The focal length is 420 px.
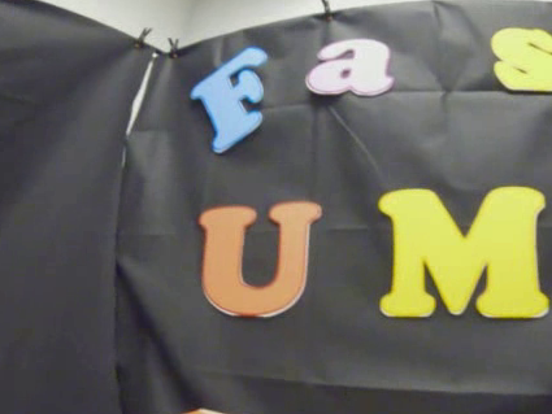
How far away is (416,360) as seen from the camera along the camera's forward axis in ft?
2.547

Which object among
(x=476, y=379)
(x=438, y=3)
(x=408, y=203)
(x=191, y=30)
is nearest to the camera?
(x=476, y=379)

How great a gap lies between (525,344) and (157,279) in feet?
3.129

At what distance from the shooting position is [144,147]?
128.7cm

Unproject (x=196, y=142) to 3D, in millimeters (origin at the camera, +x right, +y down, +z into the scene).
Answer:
(-246, -238, 1275)

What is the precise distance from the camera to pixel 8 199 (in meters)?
0.982

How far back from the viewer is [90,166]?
3.957 feet

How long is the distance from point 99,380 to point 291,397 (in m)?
0.600

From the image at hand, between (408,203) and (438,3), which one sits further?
(438,3)

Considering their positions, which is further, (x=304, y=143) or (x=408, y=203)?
(x=304, y=143)

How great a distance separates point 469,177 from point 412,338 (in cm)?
42.2

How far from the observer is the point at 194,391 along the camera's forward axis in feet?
3.239

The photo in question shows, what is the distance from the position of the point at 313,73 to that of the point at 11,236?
37.54 inches

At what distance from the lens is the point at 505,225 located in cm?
78.4

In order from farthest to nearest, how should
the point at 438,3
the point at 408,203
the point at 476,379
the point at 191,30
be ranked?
the point at 191,30 → the point at 438,3 → the point at 408,203 → the point at 476,379

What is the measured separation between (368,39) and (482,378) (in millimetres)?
1044

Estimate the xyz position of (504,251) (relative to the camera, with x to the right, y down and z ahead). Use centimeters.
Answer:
(46.7, 8.5, 76.8)

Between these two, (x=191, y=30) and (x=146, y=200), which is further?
(x=191, y=30)

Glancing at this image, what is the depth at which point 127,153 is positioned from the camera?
131.1 centimetres

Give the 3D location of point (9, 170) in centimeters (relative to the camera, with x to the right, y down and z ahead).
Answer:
(-74.1, -16.9, 99.1)

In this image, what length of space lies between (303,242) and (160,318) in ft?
1.538

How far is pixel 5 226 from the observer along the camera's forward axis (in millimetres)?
965

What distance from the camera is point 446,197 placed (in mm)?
861
